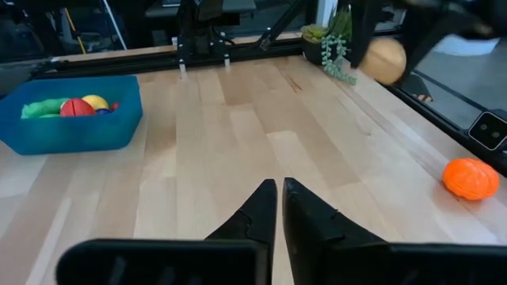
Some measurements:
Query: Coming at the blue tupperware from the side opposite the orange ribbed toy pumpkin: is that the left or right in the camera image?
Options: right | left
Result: left
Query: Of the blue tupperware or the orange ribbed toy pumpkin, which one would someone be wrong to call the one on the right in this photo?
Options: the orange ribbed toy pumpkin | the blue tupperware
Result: the blue tupperware
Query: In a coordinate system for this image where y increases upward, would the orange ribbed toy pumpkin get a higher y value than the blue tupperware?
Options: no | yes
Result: no
